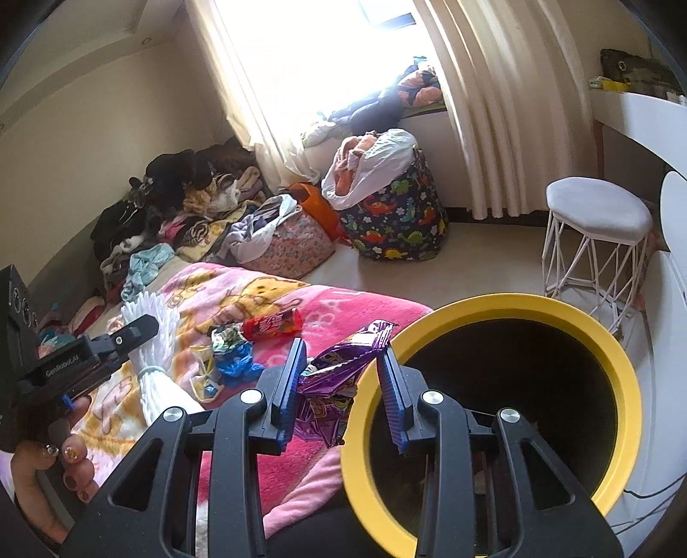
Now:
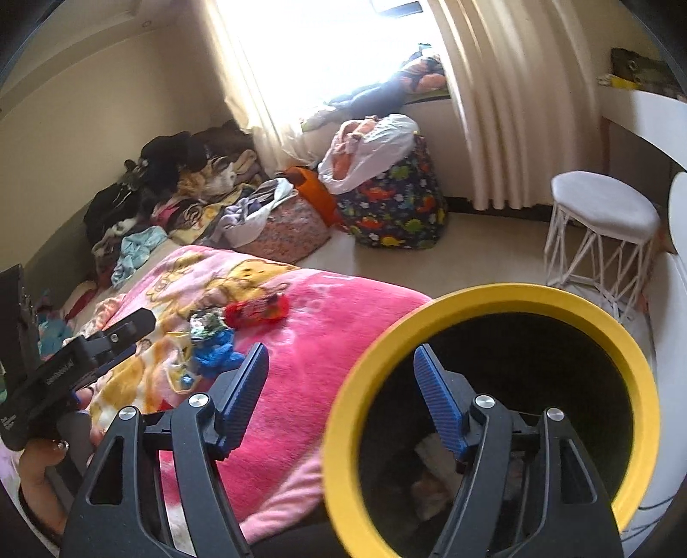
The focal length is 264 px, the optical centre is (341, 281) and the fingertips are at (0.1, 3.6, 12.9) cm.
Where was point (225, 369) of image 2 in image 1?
[247, 379]
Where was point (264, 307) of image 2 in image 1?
[279, 321]
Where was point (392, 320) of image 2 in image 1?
[397, 330]
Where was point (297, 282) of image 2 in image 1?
[309, 298]
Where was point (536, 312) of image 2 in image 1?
[525, 318]
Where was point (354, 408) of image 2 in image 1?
[366, 407]
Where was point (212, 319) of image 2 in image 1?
[232, 334]
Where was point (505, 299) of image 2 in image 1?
[497, 307]
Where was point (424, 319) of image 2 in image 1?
[424, 328]
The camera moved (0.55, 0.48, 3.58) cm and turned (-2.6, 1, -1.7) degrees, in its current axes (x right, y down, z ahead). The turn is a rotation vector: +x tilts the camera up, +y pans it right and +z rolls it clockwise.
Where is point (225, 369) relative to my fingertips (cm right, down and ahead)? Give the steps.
Match in image 1: (247, 379)
Lens distortion: too large to triangulate
Depth by eye ≈ 28.0 cm
Right of the camera ≈ -13.8 cm
Down from the camera ≈ 10.4 cm
From the fingertips = (right, down, depth) − fingertips = (-13.8, 10.4, 28.0) − (0.1, 3.6, 12.9) = (-13.9, 6.8, 15.1) cm
Between the fingers? no
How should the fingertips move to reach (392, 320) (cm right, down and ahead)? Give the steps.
Match in image 1: (397, 330)
Lens distortion: small
Without the rotation = (397, 330) rotated by (2.6, -1, 1.7) degrees = (391, 319)
Parallax in x = 391 − 392 = -1 px, too small to triangulate
Depth by eye ≈ 28.6 cm
Right of the camera = (x − centre x) × depth ÷ focal length = (392 − 341) × 28.6 ÷ 264 = 5.5 cm
Down from the camera = (y − centre y) × depth ÷ focal length = (320 − 281) × 28.6 ÷ 264 = 4.2 cm
From the fingertips = (right, down, depth) − fingertips = (5.5, 4.2, 28.6) − (0.1, 3.6, 12.9) = (5.4, 0.6, 15.7) cm
Between the fingers? no
